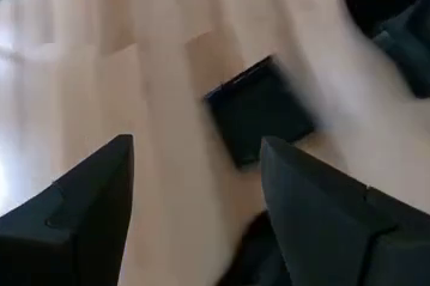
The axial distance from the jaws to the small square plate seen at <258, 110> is 6.6 in.
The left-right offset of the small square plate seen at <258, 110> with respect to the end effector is 2.2 in right.
